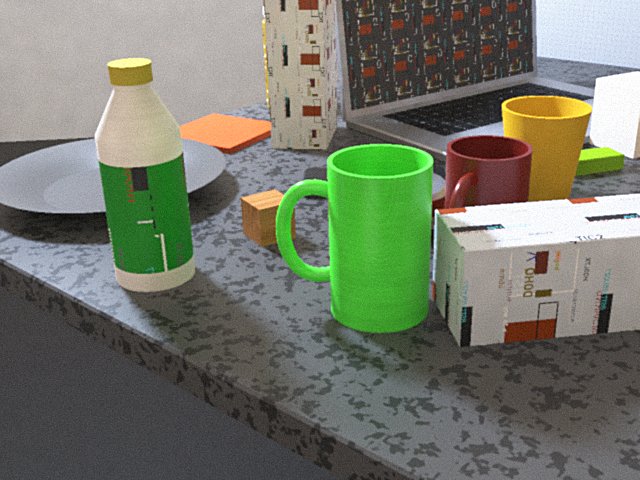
Question: Range to the cup near (549, 140)?
Answer: 69.5 cm

Question: Please report the distance between the lens and the cube near (263, 217).
Answer: 65.7 cm

Question: Which of these is closer to the viewer: the point at (515, 311) or the laptop near (438, 68)?
Answer: the point at (515, 311)

Question: What is the depth value of the point at (490, 128)?
Answer: 92.0 cm

Question: Compare the point at (425, 226) with the tile near (226, 132): which one is closer to the camera?
Answer: the point at (425, 226)

Question: Depth of the point at (506, 156) from the viewer?
Answer: 65.1 cm

